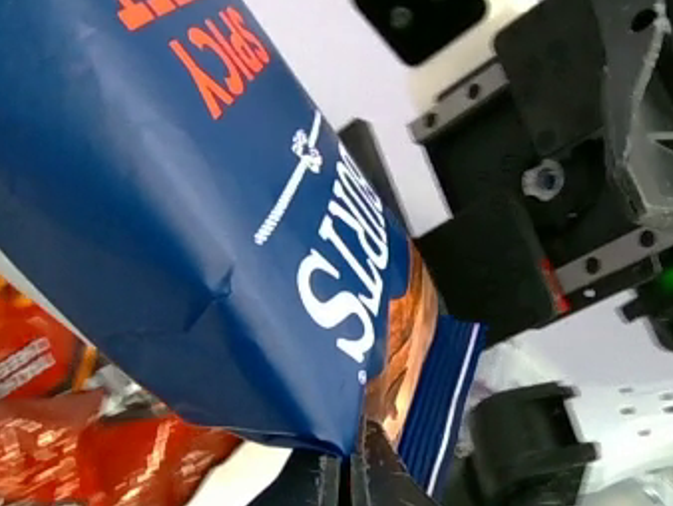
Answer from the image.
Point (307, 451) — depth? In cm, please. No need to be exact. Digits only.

11

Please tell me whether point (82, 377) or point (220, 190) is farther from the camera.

point (82, 377)

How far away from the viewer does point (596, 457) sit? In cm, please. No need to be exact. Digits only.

48

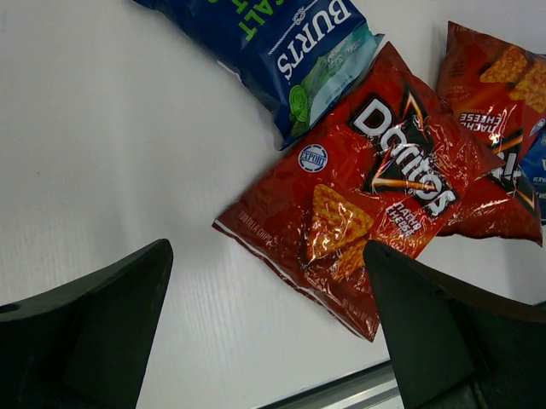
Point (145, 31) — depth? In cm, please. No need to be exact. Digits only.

25

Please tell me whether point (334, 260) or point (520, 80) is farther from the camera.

point (520, 80)

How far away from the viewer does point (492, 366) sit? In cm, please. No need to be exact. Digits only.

7

